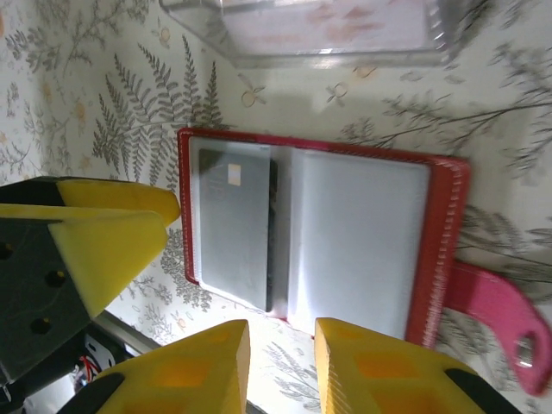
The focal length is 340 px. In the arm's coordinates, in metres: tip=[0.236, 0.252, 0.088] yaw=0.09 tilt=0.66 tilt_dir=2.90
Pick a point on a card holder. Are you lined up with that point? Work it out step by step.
Card holder: at (321, 232)
Going straight down, the gripper lands at: (373, 257)
Gap right in the picture: about -0.026 m
Gap up in the picture: about 0.007 m
Picture right, in the arm's axes = (cos(yaw), sin(yaw)) = (cos(0.09), sin(0.09)) = (0.996, 0.090)
Picture up, in the arm's axes = (-sin(yaw), cos(yaw)) = (-0.090, 0.996)
Move = gap right * picture right + gap up * picture up = -0.026 * (0.996, 0.090) + 0.007 * (-0.090, 0.996) = (-0.027, 0.005) m
Target = tip + move = (0.236, 0.252) + (-0.027, 0.005) = (0.209, 0.257) m
Length of the move = sqrt((-0.027)^2 + 0.005^2) = 0.027 m
Lined up (within 0.02 m)? 0.027 >= 0.02, so no
